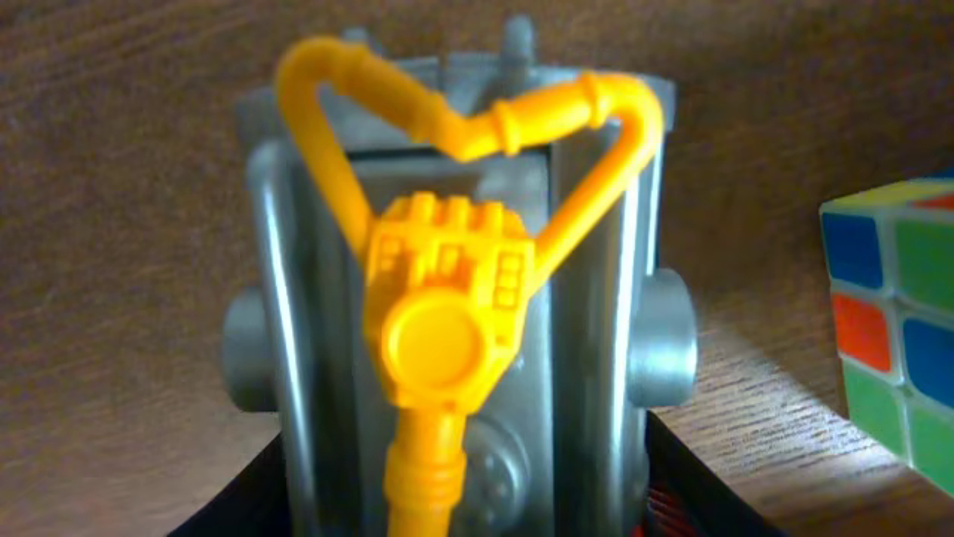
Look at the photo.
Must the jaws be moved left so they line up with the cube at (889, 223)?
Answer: Nope
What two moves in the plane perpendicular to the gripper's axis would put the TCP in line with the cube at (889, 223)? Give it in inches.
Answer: 3.0 inches right / 1.6 inches up
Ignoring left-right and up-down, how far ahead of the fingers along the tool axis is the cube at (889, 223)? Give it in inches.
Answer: 0.5 inches
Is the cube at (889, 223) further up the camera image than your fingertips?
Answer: Yep
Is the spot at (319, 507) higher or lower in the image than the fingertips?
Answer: Lower
